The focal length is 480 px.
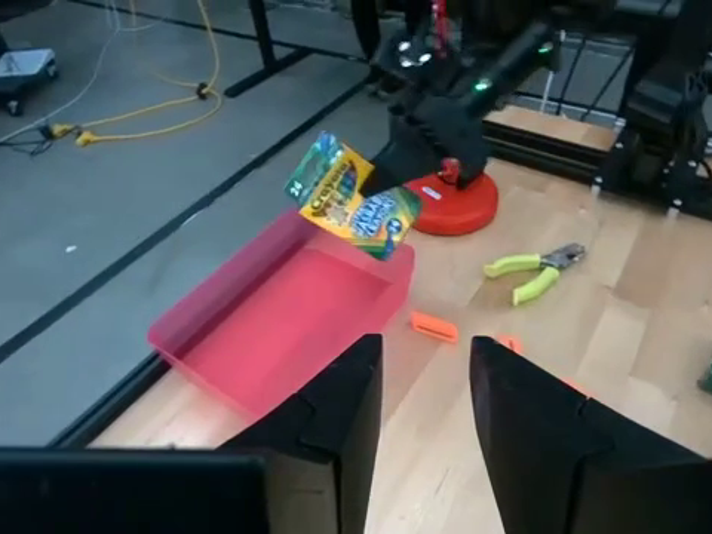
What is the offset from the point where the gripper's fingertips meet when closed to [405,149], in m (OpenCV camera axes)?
(0.029, -0.125, 0.317)

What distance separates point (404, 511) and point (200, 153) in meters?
2.532

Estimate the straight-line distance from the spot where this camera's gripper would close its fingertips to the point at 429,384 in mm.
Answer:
415

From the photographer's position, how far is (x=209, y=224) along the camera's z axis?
2185mm

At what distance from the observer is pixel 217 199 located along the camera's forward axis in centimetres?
232.2

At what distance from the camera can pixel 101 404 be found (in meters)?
0.506

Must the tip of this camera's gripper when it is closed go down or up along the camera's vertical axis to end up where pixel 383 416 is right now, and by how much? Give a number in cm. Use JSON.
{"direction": "down", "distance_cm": 13.1}

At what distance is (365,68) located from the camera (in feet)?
10.750

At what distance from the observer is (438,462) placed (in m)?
0.446

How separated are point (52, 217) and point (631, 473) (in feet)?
8.936

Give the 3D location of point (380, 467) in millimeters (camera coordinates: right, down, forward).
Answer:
(23, 189, 448)

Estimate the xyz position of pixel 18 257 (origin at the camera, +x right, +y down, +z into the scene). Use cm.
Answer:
(-145.8, -4.2, 213.6)

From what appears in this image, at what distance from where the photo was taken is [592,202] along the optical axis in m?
0.692

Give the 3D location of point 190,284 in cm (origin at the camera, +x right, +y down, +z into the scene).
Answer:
(-65.0, 6.8, 192.7)

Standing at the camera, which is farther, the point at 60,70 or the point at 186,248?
the point at 60,70

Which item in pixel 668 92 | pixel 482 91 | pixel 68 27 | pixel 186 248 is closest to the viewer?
pixel 482 91

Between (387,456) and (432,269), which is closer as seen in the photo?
(387,456)

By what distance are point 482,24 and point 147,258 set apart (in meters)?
1.949

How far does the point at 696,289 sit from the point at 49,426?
5.708 feet

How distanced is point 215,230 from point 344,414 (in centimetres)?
218.4

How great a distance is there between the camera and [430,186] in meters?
0.706

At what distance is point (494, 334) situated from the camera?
0.542 meters

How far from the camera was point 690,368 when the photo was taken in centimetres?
48.7

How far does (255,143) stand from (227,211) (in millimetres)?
596

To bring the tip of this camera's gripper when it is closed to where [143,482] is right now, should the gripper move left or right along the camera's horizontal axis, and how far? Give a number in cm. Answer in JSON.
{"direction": "left", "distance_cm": 3.1}

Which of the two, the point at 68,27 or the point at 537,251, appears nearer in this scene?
the point at 537,251

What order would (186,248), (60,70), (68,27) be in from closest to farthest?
(186,248)
(60,70)
(68,27)
